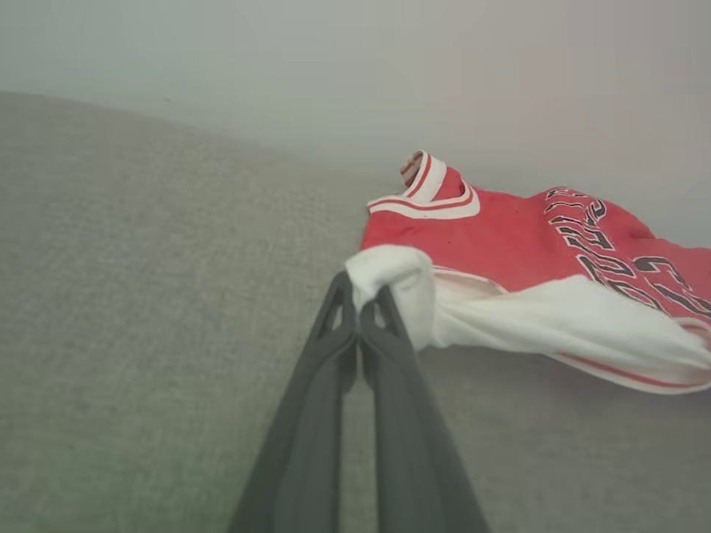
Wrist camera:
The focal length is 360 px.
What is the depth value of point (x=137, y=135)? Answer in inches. 10.4 in, roughly.
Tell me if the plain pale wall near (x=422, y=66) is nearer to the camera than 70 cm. yes
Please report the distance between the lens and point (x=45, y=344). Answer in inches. About 5.6 in.
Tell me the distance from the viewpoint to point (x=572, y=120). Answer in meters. Roughly 0.389 m from the viewpoint.
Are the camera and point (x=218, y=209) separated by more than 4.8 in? yes
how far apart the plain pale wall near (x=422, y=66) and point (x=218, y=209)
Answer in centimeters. They're about 27.6 cm apart.
